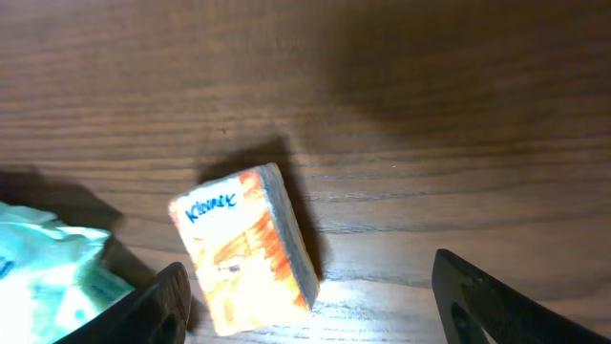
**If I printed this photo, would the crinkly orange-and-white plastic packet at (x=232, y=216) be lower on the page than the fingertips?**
No.

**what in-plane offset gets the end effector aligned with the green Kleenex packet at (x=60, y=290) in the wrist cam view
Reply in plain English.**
To line the gripper up with the green Kleenex packet at (x=60, y=290), it should move 13.8cm left and 6.3cm down.

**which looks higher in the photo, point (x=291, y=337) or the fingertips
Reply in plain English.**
In the photo, the fingertips appear higher than point (x=291, y=337).

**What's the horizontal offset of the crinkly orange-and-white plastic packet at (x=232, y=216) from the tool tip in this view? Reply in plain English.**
I need to move sideways to line up with the crinkly orange-and-white plastic packet at (x=232, y=216), and the move is 3.2cm left.

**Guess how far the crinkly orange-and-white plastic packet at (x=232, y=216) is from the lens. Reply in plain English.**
The crinkly orange-and-white plastic packet at (x=232, y=216) appears at a camera distance of 14.1cm.

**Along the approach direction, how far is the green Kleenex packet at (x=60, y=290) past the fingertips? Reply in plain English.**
Only counting the approach direction, the green Kleenex packet at (x=60, y=290) is forward of the fingertip plane by 5.7cm.

